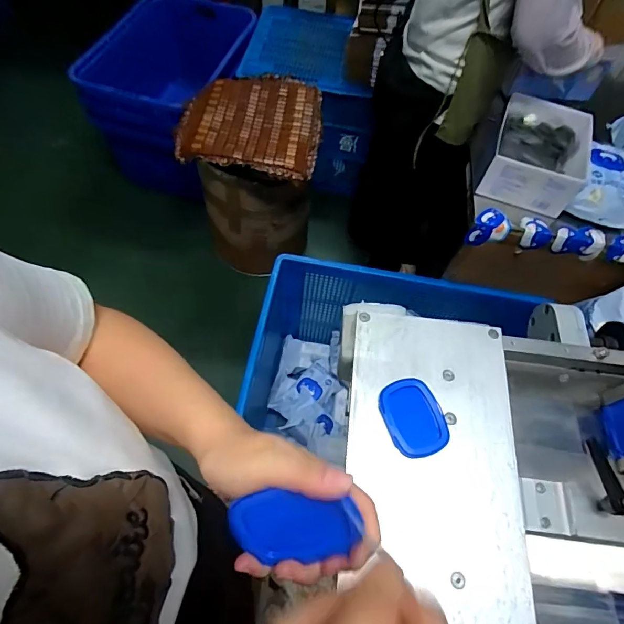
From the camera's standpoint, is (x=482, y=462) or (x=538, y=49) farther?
(x=538, y=49)

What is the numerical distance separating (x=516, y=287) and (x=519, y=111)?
0.423m

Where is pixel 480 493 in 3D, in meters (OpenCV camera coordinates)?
(0.169, 0.182, 0.408)

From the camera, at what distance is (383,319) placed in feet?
1.633

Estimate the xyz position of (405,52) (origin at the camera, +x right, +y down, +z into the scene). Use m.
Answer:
(0.227, -0.631, 0.989)

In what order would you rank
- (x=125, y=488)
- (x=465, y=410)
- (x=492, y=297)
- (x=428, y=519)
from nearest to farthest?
1. (x=125, y=488)
2. (x=428, y=519)
3. (x=465, y=410)
4. (x=492, y=297)

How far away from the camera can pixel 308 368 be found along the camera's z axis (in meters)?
1.332

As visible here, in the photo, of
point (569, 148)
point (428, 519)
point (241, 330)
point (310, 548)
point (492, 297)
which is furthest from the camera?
point (241, 330)

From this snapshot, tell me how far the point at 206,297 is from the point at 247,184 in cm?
75.4

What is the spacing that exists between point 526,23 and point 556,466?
0.791m

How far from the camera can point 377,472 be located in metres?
0.431

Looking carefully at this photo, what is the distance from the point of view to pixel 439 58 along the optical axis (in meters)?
0.912

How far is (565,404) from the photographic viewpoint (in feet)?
1.674

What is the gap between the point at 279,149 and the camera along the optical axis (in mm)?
1188

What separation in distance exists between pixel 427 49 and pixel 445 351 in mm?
775

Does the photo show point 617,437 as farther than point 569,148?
No

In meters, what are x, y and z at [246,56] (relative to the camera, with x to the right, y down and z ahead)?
(-0.239, -0.937, 1.493)

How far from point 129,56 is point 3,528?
1882 millimetres

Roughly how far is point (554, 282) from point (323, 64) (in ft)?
3.771

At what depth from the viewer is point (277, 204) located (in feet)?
4.116

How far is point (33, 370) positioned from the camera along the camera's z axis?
0.733ft

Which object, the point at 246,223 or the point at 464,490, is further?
the point at 246,223

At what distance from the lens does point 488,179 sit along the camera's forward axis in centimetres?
90.6
